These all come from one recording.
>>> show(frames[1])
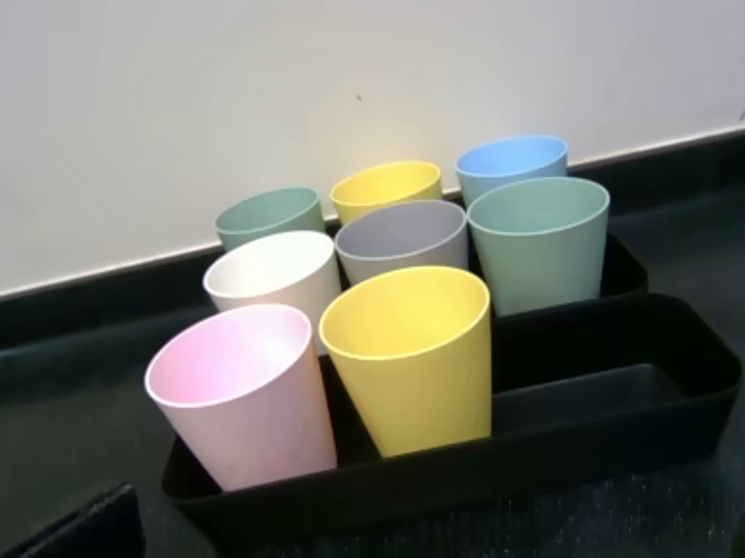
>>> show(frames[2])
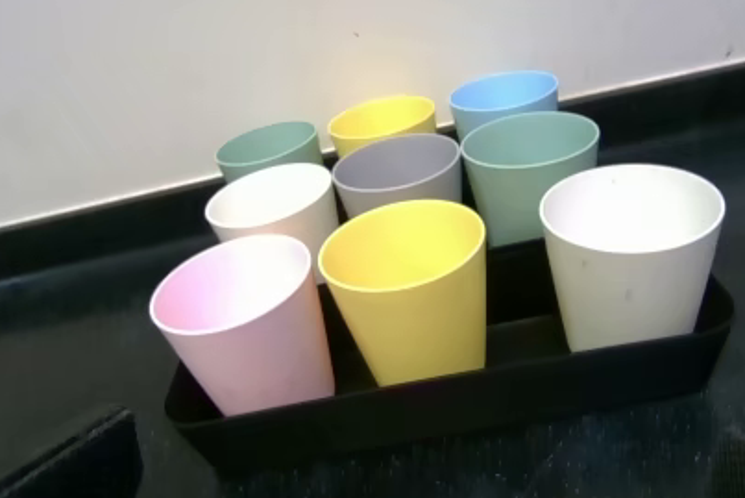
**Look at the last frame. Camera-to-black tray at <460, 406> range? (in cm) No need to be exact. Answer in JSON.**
{"value_cm": 27}

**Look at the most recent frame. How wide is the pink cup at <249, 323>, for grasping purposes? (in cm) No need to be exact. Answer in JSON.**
{"value_cm": 7}

